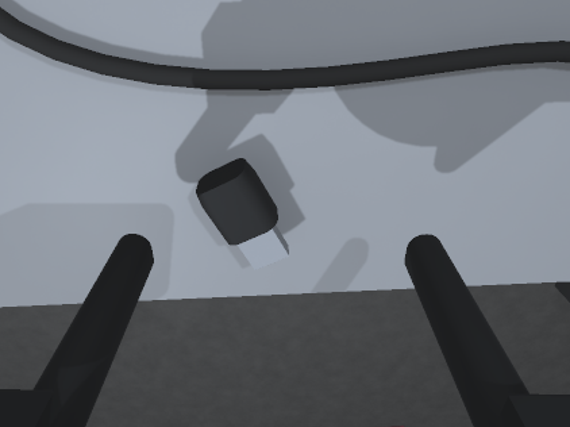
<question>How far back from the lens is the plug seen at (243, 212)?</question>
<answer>Somewhere near 136 mm.</answer>
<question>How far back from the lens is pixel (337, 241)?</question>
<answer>Somewhere near 167 mm.</answer>
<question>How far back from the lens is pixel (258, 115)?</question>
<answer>Somewhere near 134 mm.</answer>
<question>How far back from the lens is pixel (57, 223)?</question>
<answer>Somewhere near 155 mm.</answer>
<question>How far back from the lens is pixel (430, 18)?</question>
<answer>Somewhere near 119 mm.</answer>
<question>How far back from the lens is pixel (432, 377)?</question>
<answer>Somewhere near 1644 mm.</answer>
